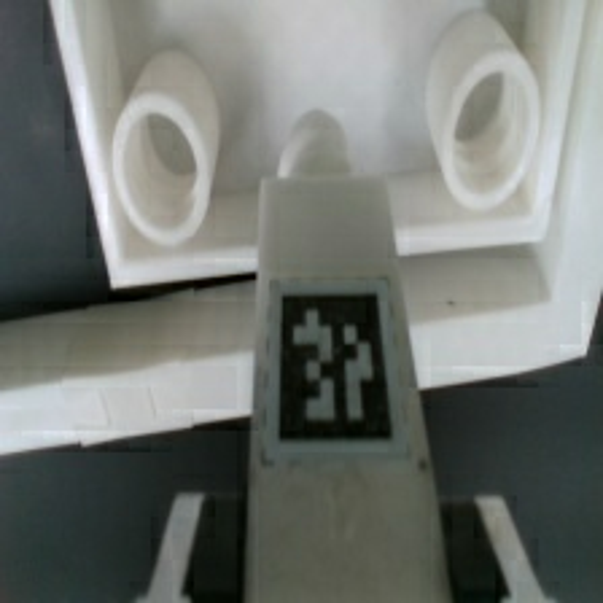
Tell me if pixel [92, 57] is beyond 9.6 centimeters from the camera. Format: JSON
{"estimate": true}
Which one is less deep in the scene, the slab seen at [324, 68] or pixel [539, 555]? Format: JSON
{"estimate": "slab seen at [324, 68]"}
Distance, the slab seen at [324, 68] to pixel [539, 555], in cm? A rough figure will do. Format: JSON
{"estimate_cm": 23}
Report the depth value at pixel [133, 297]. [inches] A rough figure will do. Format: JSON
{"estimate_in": 8}
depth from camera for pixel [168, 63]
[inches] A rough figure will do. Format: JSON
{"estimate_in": 6}
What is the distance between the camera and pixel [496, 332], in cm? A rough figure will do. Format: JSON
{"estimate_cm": 18}
